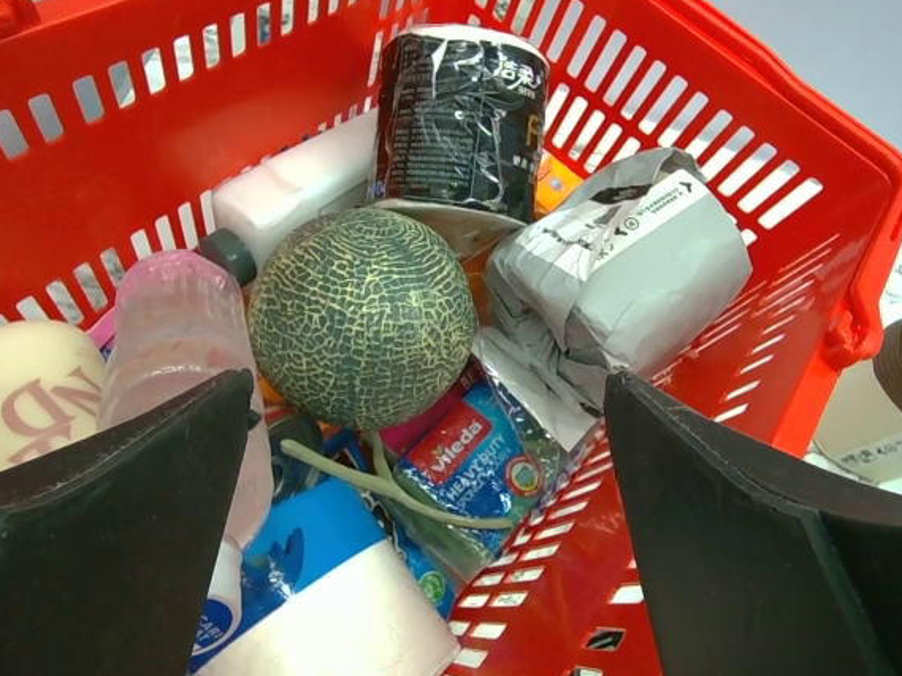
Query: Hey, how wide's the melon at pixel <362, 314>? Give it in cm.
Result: 11.2 cm.
